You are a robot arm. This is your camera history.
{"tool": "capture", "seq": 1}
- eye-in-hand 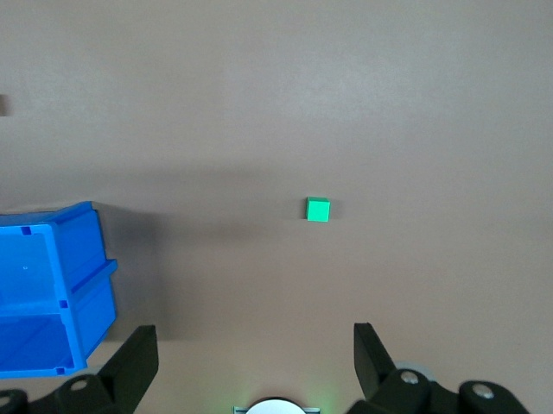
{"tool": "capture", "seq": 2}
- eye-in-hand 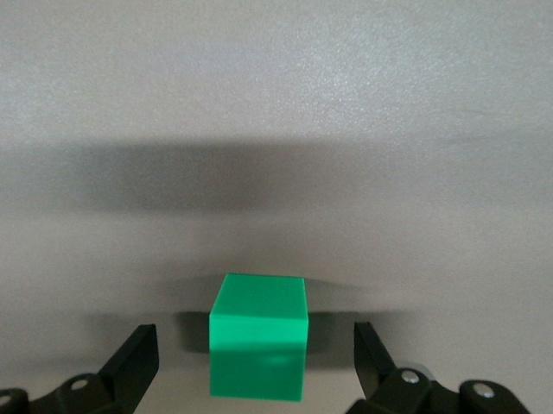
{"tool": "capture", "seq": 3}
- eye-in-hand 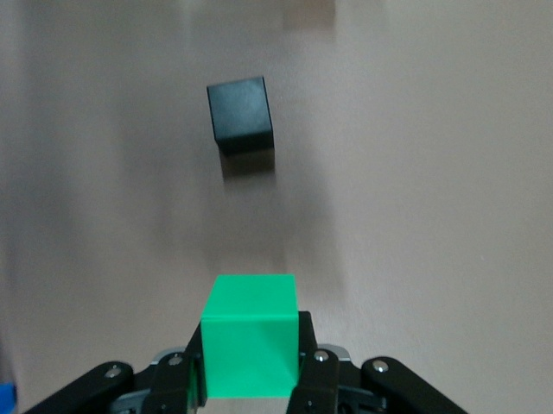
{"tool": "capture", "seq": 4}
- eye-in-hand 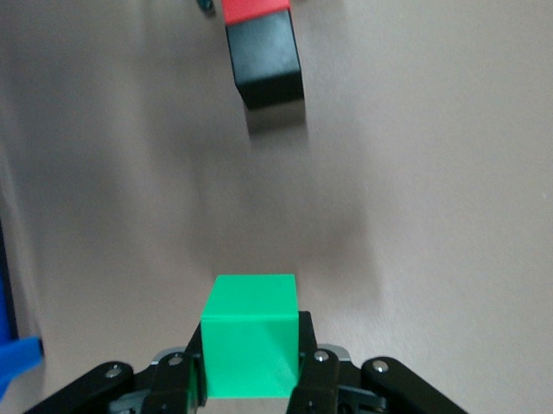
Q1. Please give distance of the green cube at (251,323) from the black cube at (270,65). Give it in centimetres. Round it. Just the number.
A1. 12

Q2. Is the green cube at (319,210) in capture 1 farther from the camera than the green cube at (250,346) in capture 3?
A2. Yes.

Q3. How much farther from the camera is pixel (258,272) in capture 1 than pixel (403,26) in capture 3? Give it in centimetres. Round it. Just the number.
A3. 40

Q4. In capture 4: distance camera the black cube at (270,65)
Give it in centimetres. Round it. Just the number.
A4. 17

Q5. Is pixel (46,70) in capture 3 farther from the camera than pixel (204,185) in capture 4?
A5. Yes.

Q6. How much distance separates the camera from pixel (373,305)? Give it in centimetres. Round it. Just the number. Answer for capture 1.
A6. 64

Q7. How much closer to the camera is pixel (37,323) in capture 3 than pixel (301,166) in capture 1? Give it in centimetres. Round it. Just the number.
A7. 36

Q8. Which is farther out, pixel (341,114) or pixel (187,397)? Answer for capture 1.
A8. pixel (187,397)

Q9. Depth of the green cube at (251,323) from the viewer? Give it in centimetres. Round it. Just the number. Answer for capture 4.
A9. 12

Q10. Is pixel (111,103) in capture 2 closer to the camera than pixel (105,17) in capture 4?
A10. Yes.

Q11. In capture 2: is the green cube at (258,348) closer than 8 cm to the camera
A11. No.

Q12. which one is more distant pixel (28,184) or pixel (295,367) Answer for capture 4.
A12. pixel (28,184)

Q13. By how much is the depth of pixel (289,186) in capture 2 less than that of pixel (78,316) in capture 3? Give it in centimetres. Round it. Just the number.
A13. 8

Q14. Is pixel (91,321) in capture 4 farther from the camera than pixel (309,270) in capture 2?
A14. Yes.

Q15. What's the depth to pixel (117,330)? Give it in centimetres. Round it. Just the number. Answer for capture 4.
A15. 21

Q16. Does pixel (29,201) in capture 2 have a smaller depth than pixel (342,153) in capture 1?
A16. Yes.

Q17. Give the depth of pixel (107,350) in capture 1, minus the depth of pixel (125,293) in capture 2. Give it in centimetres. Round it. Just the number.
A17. 53

